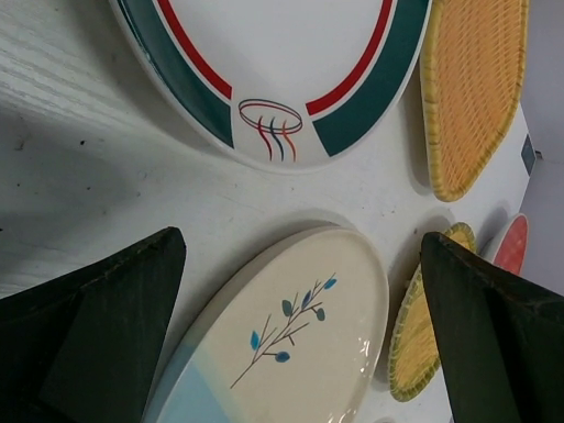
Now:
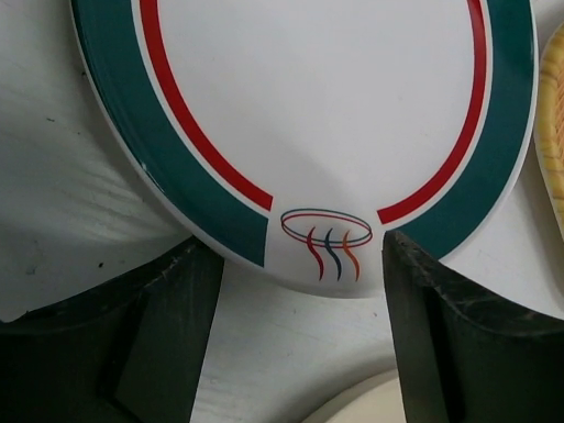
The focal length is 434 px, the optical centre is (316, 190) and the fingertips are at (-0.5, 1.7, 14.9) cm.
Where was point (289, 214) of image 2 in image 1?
[244, 103]
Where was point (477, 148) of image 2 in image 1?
[380, 56]
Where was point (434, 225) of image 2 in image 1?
[345, 119]
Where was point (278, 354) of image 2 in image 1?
[223, 219]
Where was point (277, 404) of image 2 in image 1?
[221, 259]
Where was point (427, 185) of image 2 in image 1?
[342, 84]
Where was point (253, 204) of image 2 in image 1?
[218, 93]
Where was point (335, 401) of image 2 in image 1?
[265, 255]
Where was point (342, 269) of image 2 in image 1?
[284, 152]
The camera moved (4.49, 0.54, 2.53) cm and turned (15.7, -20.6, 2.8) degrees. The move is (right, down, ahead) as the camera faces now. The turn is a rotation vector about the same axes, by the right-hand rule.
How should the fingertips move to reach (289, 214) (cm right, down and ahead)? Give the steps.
Match in image 1: (244, 103)
Lens distortion: small
Without the rotation = (244, 103) rotated by (-15.7, 20.6, -2.8) degrees = (401, 224)
Parallax in x = 401 - 289 = 112 px
Pixels from centre = 401 - 316 = 85 px
Depth = (focal length · move right - pixels from centre · move ahead) / parallax = (434 · 4.49 - 85 · 2.53) / 112 = (1948.66 - 215.05) / 112 = 1733.61 / 112 = 15.5 cm
Right of the camera = (x - centre x) · depth / focal length = (289 - 316) · 15.5 / 434 = -1.0 cm
Down from the camera = (y - centre y) · depth / focal length = (214 - 190) · 15.5 / 434 = 0.9 cm
Offset = (right, down, depth) - fingertips = (-1.0, 0.9, 15.5) - (-0.5, 1.7, 14.9) = (-0.5, -0.8, 0.6) cm
Is that point where the fingertips would close? maybe
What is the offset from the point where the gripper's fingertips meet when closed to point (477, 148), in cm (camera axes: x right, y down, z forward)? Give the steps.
Match in image 1: (380, 56)
Lens distortion: small
Without the rotation = (380, 56) rotated by (-15.7, 20.6, -2.8) degrees = (545, 164)
Parallax in x = 545 - 477 = 68 px
Pixels from centre = 545 - 316 = 229 px
Depth = (focal length · move right - pixels from centre · move ahead) / parallax = (434 · 4.49 - 229 · 2.53) / 68 = (1948.66 - 579.37) / 68 = 1369.29 / 68 = 20.1 cm
Right of the camera = (x - centre x) · depth / focal length = (477 - 316) · 20.1 / 434 = 7.5 cm
Down from the camera = (y - centre y) · depth / focal length = (148 - 190) · 20.1 / 434 = -1.9 cm
Offset = (right, down, depth) - fingertips = (7.5, -1.9, 20.1) - (-0.5, 1.7, 14.9) = (8.0, -3.6, 5.2) cm
Is that point where the fingertips would close? no
